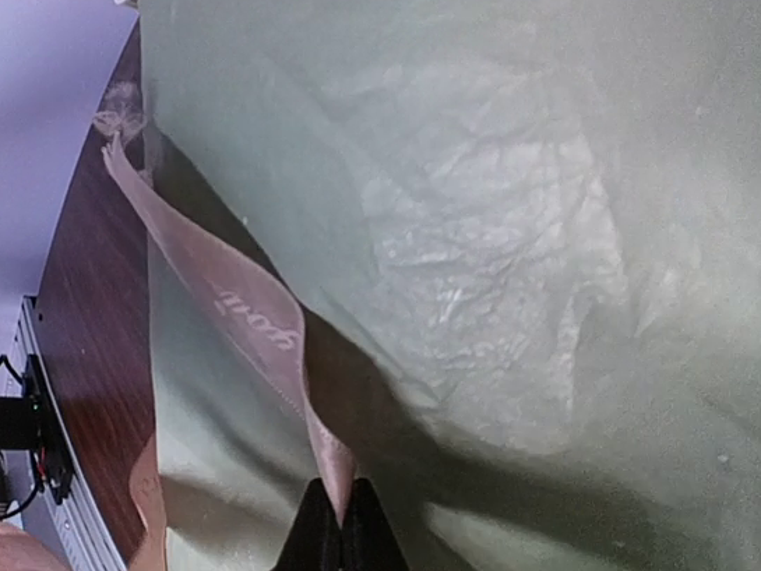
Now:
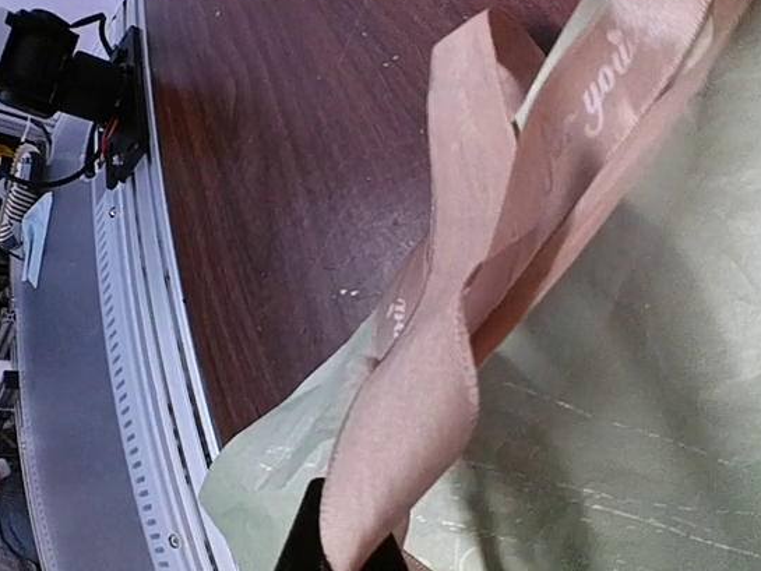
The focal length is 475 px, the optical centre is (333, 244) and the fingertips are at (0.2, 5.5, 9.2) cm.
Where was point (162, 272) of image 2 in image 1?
[117, 570]
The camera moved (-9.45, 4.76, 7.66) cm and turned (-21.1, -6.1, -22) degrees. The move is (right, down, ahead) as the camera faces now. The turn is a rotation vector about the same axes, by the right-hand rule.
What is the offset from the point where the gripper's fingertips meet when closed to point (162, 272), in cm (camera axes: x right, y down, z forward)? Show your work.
Match in image 1: (117, 570)
Lens distortion: too large to triangulate
Depth ≈ 32.2 cm
Right of the camera ≈ -12.1 cm
Down from the camera ≈ 2.0 cm
From the fingertips = (right, down, depth) − fingertips = (-12.1, 2.0, 32.2) − (0.2, 5.5, 9.2) = (-12.3, -3.5, 23.0) cm
Is that point where the fingertips would close? no
